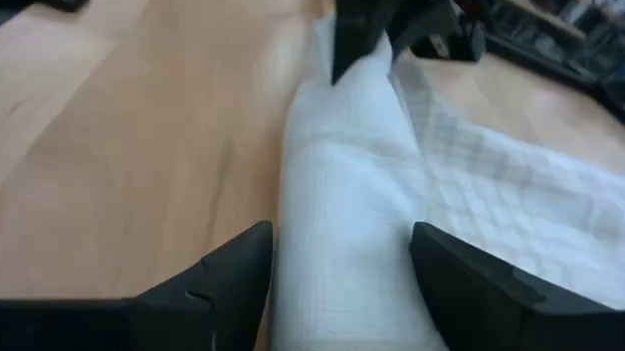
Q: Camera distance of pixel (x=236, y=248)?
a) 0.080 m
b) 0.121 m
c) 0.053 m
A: a
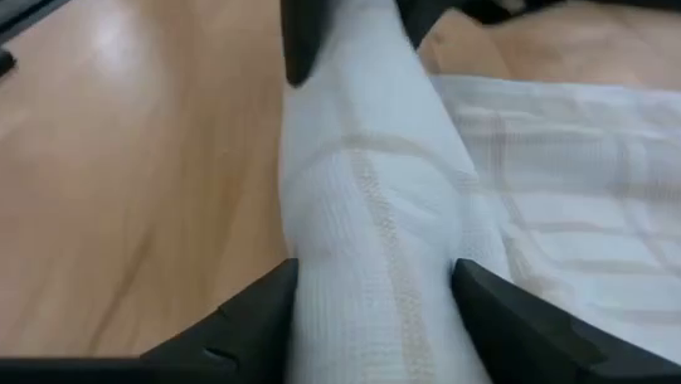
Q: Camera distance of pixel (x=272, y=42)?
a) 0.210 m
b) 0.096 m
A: a
